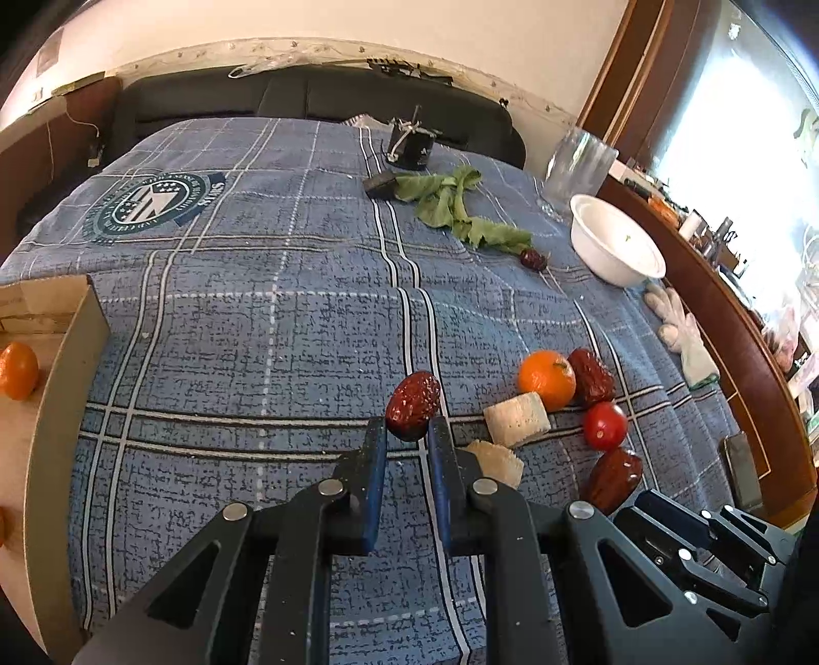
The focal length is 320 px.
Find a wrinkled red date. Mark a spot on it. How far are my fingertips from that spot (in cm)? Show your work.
Where the fingertips would meet: pixel (406, 425), depth ≈ 13.1 cm
Wrinkled red date: pixel (412, 398), depth ≈ 12.4 cm
Forward = object depth - fingertip depth = 12.4 - 13.1 = -0.7 cm
Right of the fingertips ≈ 0.2 cm
Down from the fingertips ≈ -1.3 cm
Total distance = √(forward² + right² + down²) = √((-0.7)² + 0.2² + (-1.3)²) = 1.5 cm
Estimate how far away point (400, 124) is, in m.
0.340
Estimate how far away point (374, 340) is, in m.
0.165
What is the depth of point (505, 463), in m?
0.119
